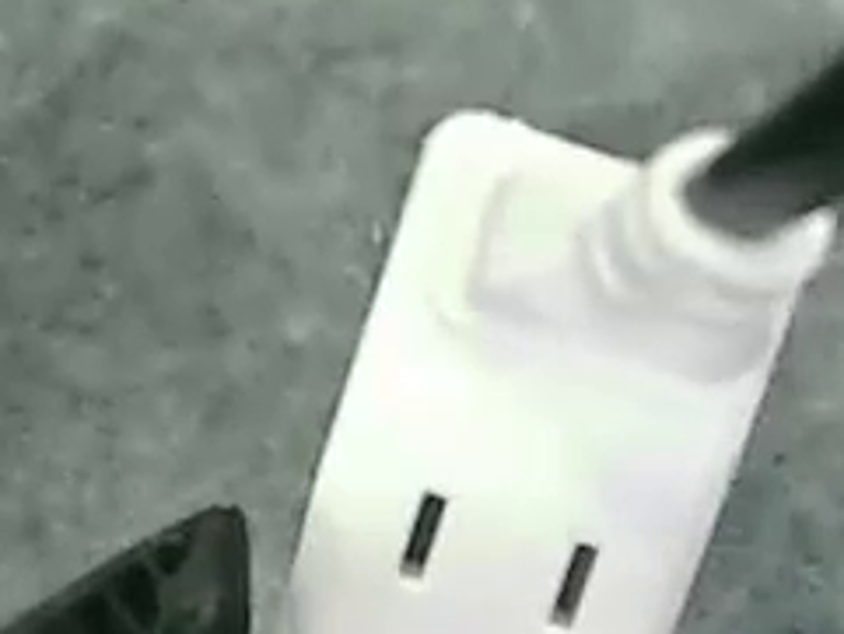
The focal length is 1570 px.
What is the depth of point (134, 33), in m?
0.136
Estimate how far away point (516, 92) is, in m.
0.135
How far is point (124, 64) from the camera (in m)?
0.136
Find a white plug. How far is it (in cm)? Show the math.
Pixel: (565, 362)
Edges: (344, 393), (704, 538)
Apparent span = √((704 - 344)² + (538 - 393)²) = 388 px
True span ≈ 2.8 cm
Distance = focal length × true span / apparent span = 1570 × 2.8 / 388 = 11.3 cm
